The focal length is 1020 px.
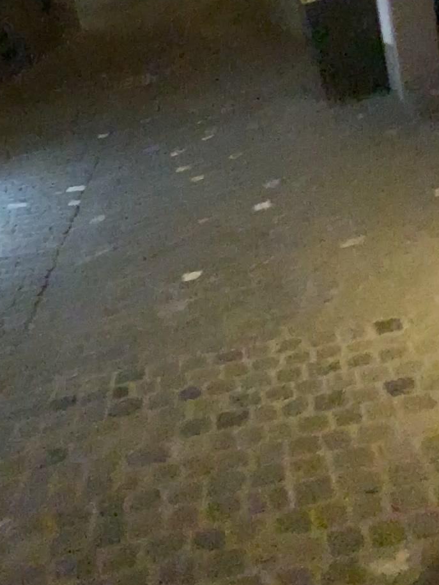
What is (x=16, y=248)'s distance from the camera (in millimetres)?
4968

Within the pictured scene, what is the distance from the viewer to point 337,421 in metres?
2.91

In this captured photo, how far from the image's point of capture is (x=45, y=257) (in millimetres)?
4777

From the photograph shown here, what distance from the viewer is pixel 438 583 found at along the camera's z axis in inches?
87.5

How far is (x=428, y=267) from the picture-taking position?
377 cm

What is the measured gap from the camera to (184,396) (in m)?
3.24

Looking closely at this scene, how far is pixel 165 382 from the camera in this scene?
3.36m

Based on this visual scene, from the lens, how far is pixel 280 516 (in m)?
2.56

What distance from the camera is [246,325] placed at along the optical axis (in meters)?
3.64
